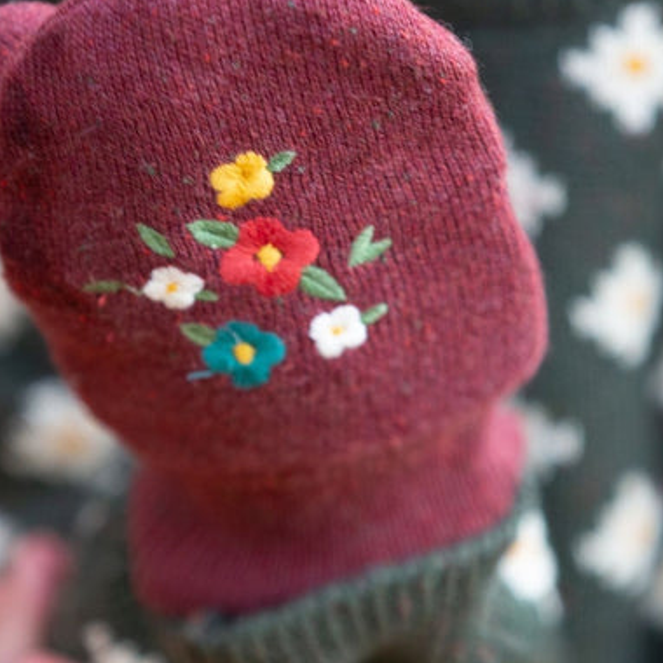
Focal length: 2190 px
distance from camera to the red embroidered flower at 269,257?
A) 35.7 in B) 16.6 in
B) 16.6 in

With the gripper opened to 1.3 in, will the teal embroidered flower at 245,353 fit between the fingers?
A) Yes B) No
A) Yes

To grasp the red embroidered flower at 269,257, what opening width is needed? (in inches)
0.8 in

